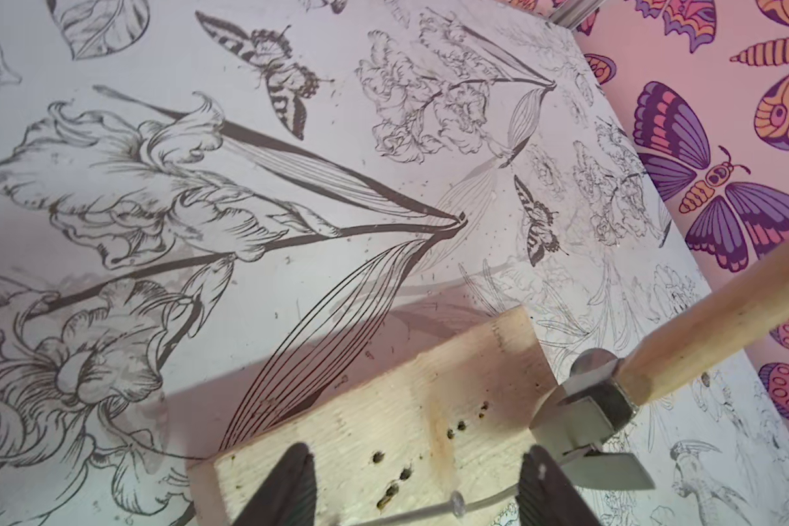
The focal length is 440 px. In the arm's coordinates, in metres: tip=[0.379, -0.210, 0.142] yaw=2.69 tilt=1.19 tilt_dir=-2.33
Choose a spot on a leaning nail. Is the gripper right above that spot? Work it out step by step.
Leaning nail: pixel (398, 517)
Spot straight below the gripper: (232, 510)
Gap right in the picture ≈ 0.057 m
Gap up in the picture ≈ -0.002 m
Picture right, in the arm's axes = (cos(yaw), sin(yaw)) = (cos(2.69), sin(2.69)) = (-0.900, 0.436)
Picture up, in the arm's axes = (-sin(yaw), cos(yaw)) = (-0.436, -0.900)
Move = gap right × picture right + gap up × picture up = 0.057 × (-0.900, 0.436) + (-0.002) × (-0.436, -0.900) = (-0.050, 0.027) m
New position = tip + move = (0.379, -0.210) + (-0.050, 0.027) = (0.329, -0.183) m
Distance to move = √((-0.050)² + 0.027²) = 0.057 m
Lined up (within 0.02 m)? 0.057 ≥ 0.02, so no
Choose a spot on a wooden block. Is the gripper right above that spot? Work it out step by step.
Wooden block: pixel (426, 379)
Spot straight below the gripper: (232, 510)
Gap right in the picture ≈ 0.071 m
Gap up in the picture ≈ 0.053 m
Picture right, in the arm's axes = (cos(yaw), sin(yaw)) = (cos(2.69), sin(2.69)) = (-0.900, 0.436)
Picture up, in the arm's axes = (-sin(yaw), cos(yaw)) = (-0.436, -0.900)
Move = gap right × picture right + gap up × picture up = 0.071 × (-0.900, 0.436) + 0.053 × (-0.436, -0.900) = (-0.087, -0.017) m
New position = tip + move = (0.379, -0.210) + (-0.087, -0.017) = (0.292, -0.227) m
Distance to move = √((-0.087)² + (-0.017)²) = 0.089 m
Lined up (within 0.02 m)? 0.089 ≥ 0.02, so no
